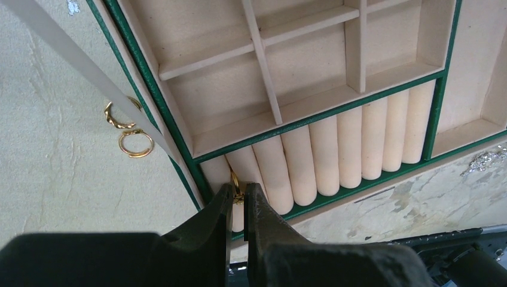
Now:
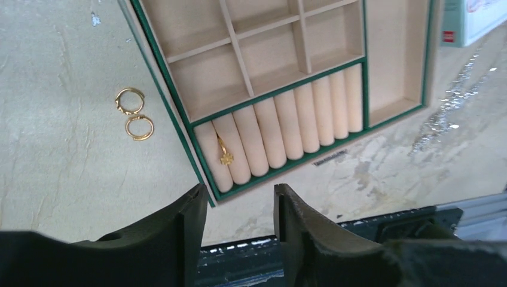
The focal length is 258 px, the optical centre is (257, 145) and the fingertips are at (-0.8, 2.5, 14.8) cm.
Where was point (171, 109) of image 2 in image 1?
[166, 144]
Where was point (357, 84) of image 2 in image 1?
[425, 105]
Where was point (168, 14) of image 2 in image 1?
[165, 6]
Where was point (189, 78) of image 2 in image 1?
[193, 94]
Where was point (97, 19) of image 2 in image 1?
[75, 5]
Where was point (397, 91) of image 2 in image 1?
[473, 109]
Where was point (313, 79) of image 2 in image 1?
[366, 101]
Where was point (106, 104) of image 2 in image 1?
[94, 115]
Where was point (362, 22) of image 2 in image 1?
[452, 26]
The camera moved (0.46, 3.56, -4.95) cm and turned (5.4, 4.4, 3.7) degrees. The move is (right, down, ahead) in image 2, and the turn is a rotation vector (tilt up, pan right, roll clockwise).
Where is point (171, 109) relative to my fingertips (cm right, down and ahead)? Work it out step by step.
In image 1: (166, 144)
Lens distortion: small
Without the rotation = (166, 144) rotated by (-5.4, -4.4, -3.7) degrees = (143, 175)
Shift in y = 175 − 109 = 66 px
Pixels from centre = 175 − 145 = 30 px
Depth = (focal length × move down − pixels from centre × move ahead) ÷ shift = (258 × 3.56 − 30 × (-4.95)) ÷ 66 = (918.48 − (-148.5)) ÷ 66 = 1066.98 ÷ 66 = 16.2 cm
Right of the camera = (x − centre x) × depth ÷ focal length = (171 − 257) × 16.2 ÷ 258 = -5.4 cm
Down from the camera = (y − centre y) × depth ÷ focal length = (109 − 145) × 16.2 ÷ 258 = -2.3 cm
From the fingertips = (right, down, depth) − fingertips = (-5.4, -2.3, 16.2) − (-0.8, 2.5, 14.8) = (-4.6, -4.8, 1.4) cm
Is that point where the fingertips would close? no
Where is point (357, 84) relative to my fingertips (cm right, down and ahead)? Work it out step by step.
In image 1: (425, 105)
Lens distortion: small
Without the rotation = (425, 105) rotated by (-5.4, -4.4, -3.7) degrees = (394, 121)
Shift in x = 394 − 357 = 37 px
Pixels from centre = 394 − 257 = 137 px
Depth = (focal length × move right − pixels from centre × move ahead) ÷ shift = (258 × 0.46 − 137 × (-4.95)) ÷ 37 = (118.68 − (-678.15)) ÷ 37 = 796.83 ÷ 37 = 21.5 cm
Right of the camera = (x − centre x) × depth ÷ focal length = (357 − 257) × 21.5 ÷ 258 = 8.3 cm
Down from the camera = (y − centre y) × depth ÷ focal length = (84 − 145) × 21.5 ÷ 258 = -5.1 cm
From the fingertips = (right, down, depth) − fingertips = (8.3, -5.1, 21.5) − (-0.8, 2.5, 14.8) = (9.1, -7.6, 6.7) cm
Is that point where the fingertips would close? no
